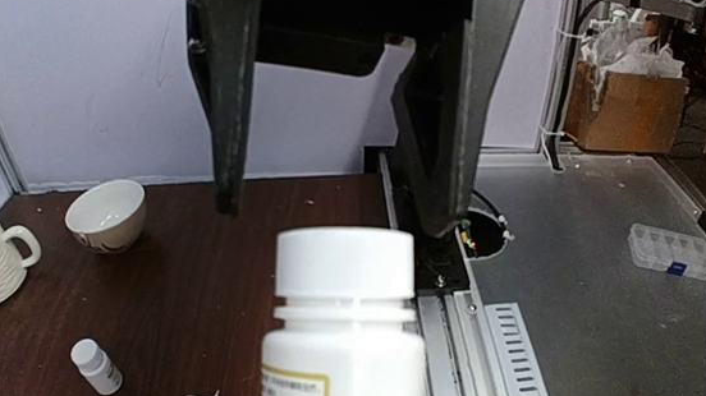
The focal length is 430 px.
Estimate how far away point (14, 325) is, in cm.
43.4
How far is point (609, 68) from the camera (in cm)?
58.5
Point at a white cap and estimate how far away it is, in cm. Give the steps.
Position in the image: (322, 262)
Edges: (277, 262), (414, 264)
Size in the image = √((414 − 277)² + (264 − 262)²) = 137 px
Real size ≈ 2.6 cm
Distance = focal length × real size ÷ size in the image = 430 × 2.6 ÷ 137 = 8.2 cm
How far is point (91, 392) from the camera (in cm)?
37.0
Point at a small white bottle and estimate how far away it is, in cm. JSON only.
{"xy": [92, 362], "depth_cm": 34.1}
